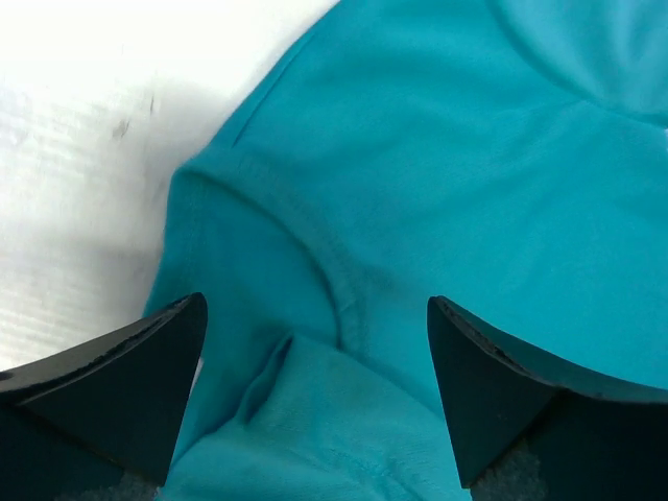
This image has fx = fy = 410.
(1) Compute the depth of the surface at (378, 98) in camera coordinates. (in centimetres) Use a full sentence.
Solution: The surface at (378, 98) has a depth from the camera of 17 cm.
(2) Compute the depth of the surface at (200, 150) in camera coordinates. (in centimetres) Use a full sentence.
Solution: The surface at (200, 150) has a depth from the camera of 15 cm.
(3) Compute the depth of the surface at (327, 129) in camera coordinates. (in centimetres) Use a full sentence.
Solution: The surface at (327, 129) has a depth from the camera of 16 cm.
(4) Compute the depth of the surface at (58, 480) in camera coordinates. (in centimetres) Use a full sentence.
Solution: The surface at (58, 480) has a depth from the camera of 7 cm.
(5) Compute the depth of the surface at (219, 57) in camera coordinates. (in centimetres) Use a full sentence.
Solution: The surface at (219, 57) has a depth from the camera of 15 cm.
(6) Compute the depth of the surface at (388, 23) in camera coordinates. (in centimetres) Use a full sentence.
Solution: The surface at (388, 23) has a depth from the camera of 17 cm.
